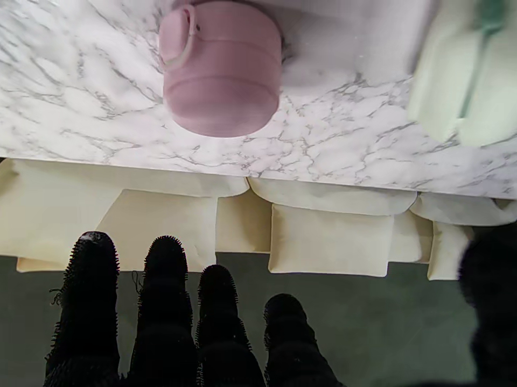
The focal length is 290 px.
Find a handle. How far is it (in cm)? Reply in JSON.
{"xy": [173, 63], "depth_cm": 14.0}
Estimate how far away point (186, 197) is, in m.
0.571
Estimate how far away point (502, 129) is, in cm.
14.3
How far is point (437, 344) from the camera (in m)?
0.721
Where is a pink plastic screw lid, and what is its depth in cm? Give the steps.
Position in the image: (221, 42)
Endpoints: (163, 69), (281, 69)
Apparent span = 281 − 163 = 118 px
Physical span ≈ 5.9 cm
Distance from the camera = focal length × physical span ÷ apparent span = 290 × 5.9 ÷ 118 = 14.5 cm
